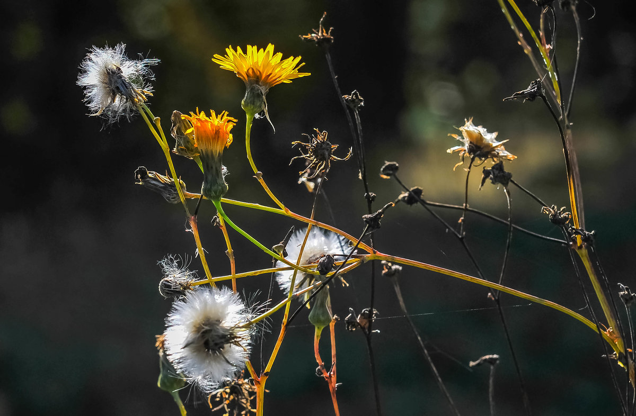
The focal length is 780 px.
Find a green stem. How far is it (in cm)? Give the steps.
Position in the image: (256, 242)
Opposite edges: (212, 200), (318, 274)
Apparent size = √((318 - 212)² + (274 - 200)²) = 129 px
Physical size ≈ 3.4 cm
Distance = focal length × physical size / apparent size = 780 × 3.4 / 129 = 20.6 cm
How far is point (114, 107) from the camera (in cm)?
24.4
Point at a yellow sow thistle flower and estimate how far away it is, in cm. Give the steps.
Position in the image: (258, 72)
Opposite edges: (212, 60), (309, 73)
Apparent size = √((309 - 212)² + (73 - 60)²) = 98 px
Physical size ≈ 3.0 cm
Distance = focal length × physical size / apparent size = 780 × 3.0 / 98 = 23.9 cm
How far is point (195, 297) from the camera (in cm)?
20.6
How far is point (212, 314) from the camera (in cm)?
20.5
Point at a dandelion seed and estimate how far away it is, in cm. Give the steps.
Position in the image: (207, 336)
Opposite edges: (206, 391), (210, 288)
Apparent size = √((210 - 206)² + (391 - 288)²) = 103 px
Physical size ≈ 2.7 cm
Distance = focal length × physical size / apparent size = 780 × 2.7 / 103 = 20.4 cm
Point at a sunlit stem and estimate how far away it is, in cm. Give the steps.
Position in the image: (492, 286)
Opposite edges: (366, 255), (618, 346)
Apparent size = √((618 - 366)² + (346 - 255)²) = 268 px
Physical size ≈ 6.9 cm
Distance = focal length × physical size / apparent size = 780 × 6.9 / 268 = 20.1 cm
